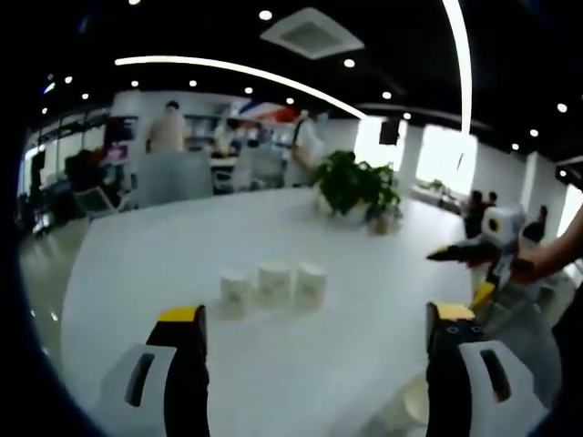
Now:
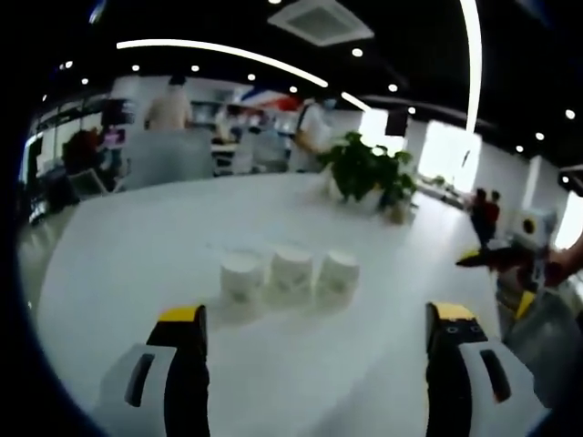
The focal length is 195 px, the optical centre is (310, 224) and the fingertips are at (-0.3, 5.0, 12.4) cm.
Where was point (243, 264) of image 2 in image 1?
[242, 275]
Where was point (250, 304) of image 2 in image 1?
[248, 310]
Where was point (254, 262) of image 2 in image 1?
[252, 275]
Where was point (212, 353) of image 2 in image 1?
[212, 354]
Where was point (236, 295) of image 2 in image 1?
[237, 302]
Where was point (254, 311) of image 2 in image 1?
[252, 316]
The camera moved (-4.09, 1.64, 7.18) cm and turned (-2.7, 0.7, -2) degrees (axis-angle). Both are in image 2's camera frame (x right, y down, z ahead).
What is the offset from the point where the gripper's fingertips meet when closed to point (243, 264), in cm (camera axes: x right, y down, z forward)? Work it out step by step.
In image 1: (242, 275)
Lens distortion: small
Without the rotation = (242, 275) rotated by (2.7, -0.7, 2) degrees = (238, 263)
Disparity in x = 238 − 243 = -5 px, too small to triangulate
Depth by eye ≈ 21.5 cm
Right of the camera ≈ -7.9 cm
Down from the camera ≈ 4.7 cm
From the fingertips = (right, down, depth) − fingertips = (-7.9, 4.7, 21.5) − (-0.3, 5.0, 12.4) = (-7.6, -0.3, 9.1) cm
Between the fingers? no
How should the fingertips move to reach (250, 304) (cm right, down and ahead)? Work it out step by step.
In image 1: (248, 310)
Lens distortion: too large to triangulate
Depth by eye ≈ 21.7 cm
Right of the camera ≈ -7.5 cm
Down from the camera ≈ 9.9 cm
From the fingertips = (right, down, depth) − fingertips = (-7.5, 9.9, 21.7) − (-0.3, 5.0, 12.4) = (-7.2, 4.9, 9.3) cm
Between the fingers? no
